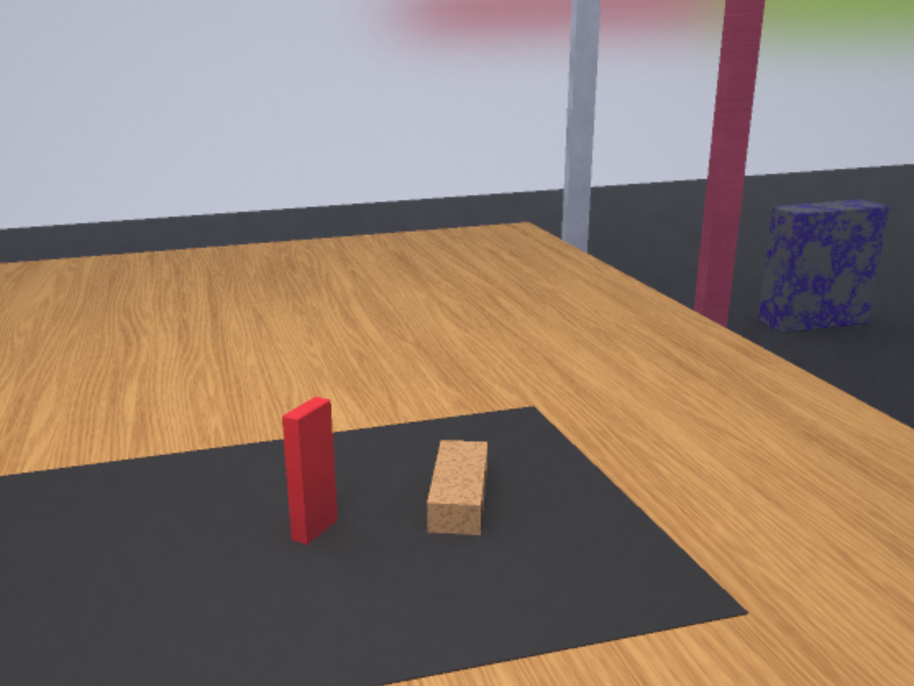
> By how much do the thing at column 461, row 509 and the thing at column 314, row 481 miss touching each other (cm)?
about 6 cm
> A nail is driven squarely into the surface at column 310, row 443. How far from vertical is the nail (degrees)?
about 90°
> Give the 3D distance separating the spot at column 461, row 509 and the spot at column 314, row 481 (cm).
about 9 cm
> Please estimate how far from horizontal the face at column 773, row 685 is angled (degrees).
about 0°
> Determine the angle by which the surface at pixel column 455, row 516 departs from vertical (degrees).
about 0°
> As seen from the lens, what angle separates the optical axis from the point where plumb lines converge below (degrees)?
about 71°
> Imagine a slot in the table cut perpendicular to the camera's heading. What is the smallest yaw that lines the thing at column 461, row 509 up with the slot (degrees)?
about 86°
